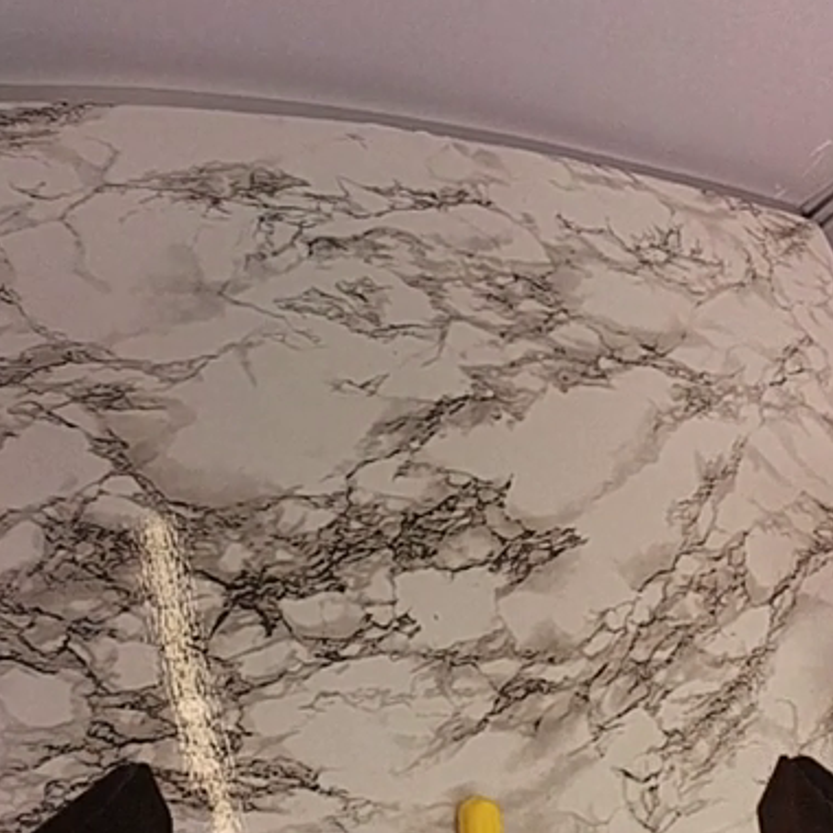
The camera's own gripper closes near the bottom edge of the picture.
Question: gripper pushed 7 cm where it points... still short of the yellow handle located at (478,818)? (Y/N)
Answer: Y.

